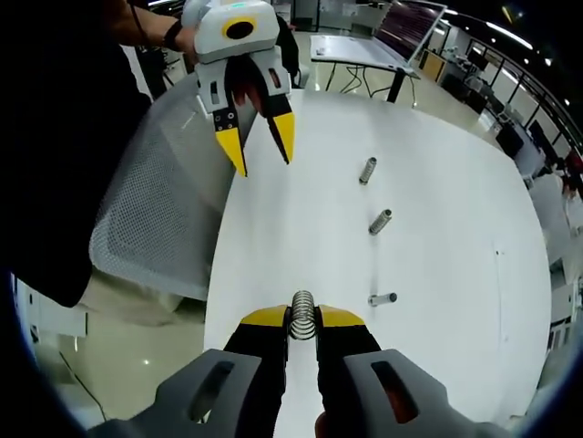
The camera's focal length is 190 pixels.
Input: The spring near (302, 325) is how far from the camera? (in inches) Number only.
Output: 4.3
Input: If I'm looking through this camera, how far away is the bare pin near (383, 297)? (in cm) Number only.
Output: 20.1
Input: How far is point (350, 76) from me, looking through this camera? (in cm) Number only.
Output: 200.6
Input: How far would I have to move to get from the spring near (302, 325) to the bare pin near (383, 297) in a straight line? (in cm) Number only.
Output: 13.7
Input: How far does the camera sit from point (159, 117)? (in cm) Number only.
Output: 20.9
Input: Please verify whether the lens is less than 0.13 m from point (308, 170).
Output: no
